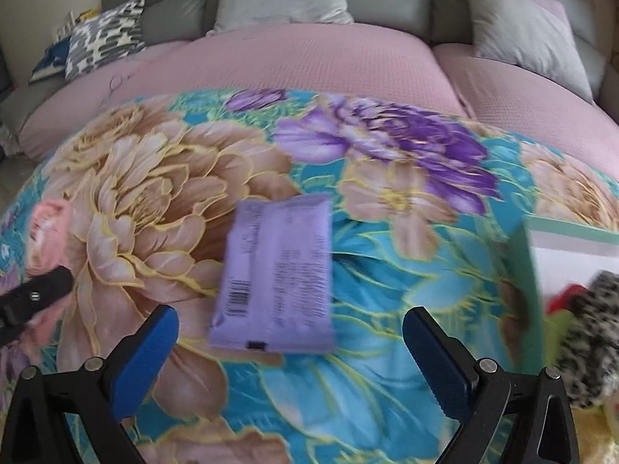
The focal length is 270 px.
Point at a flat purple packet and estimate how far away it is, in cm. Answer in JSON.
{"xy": [277, 274], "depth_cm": 13.4}
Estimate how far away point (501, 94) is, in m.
0.299
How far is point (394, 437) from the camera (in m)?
0.091
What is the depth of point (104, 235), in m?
0.183
